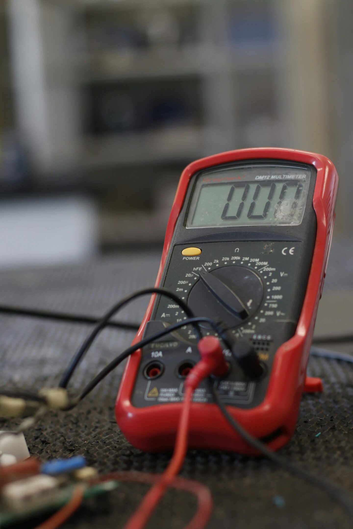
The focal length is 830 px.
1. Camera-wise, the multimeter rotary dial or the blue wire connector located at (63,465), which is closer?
the blue wire connector
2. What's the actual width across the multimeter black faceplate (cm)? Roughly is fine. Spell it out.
eight centimetres
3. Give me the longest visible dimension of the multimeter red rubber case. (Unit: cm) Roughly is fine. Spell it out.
sixteen centimetres
